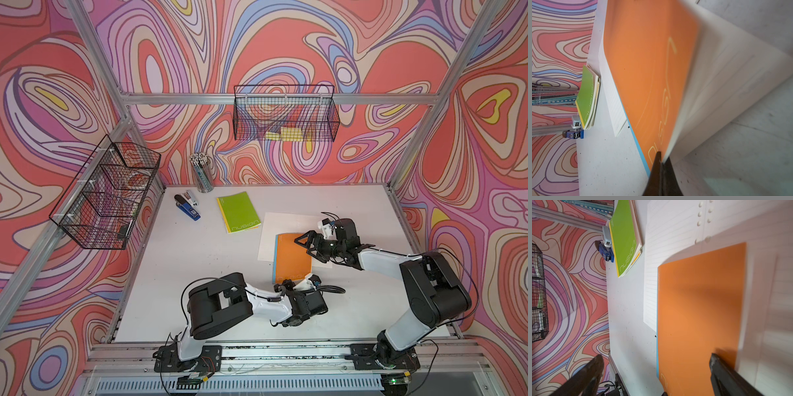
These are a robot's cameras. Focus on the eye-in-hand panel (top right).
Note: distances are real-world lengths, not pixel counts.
Question: What's the distance between the spot at pixel column 545, row 165 and the spot at pixel column 553, row 150?
Answer: About 0.067 m.

Question: Please tell me the depth of the spot at pixel column 676, row 184 as seen from the camera.
Answer: About 0.063 m.

Question: Okay, the spot at pixel column 588, row 157 versus the spot at pixel column 743, row 164: which one's closer to the camera?
Answer: The spot at pixel column 743, row 164.

Question: Give the depth of the spot at pixel column 773, row 29 relative to the camera.
Answer: About 0.060 m.

